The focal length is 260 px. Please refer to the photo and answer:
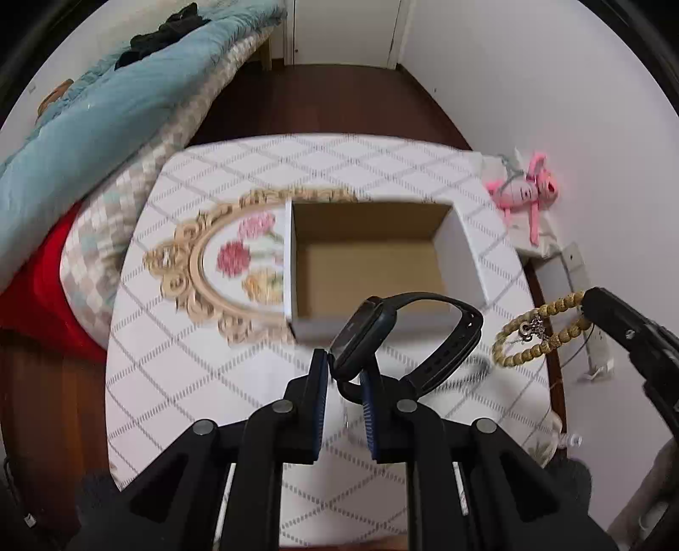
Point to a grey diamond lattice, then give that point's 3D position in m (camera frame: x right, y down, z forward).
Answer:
[204,339], at (-0.145, 0.054, 0.242)

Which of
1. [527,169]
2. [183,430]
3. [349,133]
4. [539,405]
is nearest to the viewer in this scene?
[183,430]

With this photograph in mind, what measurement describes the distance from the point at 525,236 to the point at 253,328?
824mm

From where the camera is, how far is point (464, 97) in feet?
3.128

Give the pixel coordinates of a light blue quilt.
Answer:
[85,140]

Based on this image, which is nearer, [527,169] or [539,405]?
[539,405]

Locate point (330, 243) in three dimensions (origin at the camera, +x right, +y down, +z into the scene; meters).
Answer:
(-0.014, -0.052, 0.298)

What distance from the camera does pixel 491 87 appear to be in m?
0.743

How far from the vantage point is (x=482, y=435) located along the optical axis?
0.202 feet

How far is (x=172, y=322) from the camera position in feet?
0.800

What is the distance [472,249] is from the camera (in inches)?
9.12

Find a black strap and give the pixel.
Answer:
[382, 335]

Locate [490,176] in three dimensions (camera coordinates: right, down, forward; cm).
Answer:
(53.2, -40.2, 76.2)

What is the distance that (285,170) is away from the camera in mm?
347

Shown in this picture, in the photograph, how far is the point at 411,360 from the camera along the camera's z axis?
255mm

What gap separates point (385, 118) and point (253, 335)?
1.396 meters

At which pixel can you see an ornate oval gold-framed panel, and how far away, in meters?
(200, 271), 0.272 meters

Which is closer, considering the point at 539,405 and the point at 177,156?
the point at 539,405

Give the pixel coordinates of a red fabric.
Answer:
(38,305)

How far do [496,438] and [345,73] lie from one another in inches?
85.47

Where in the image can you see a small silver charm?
(539, 335)

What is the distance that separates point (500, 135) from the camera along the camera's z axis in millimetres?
797
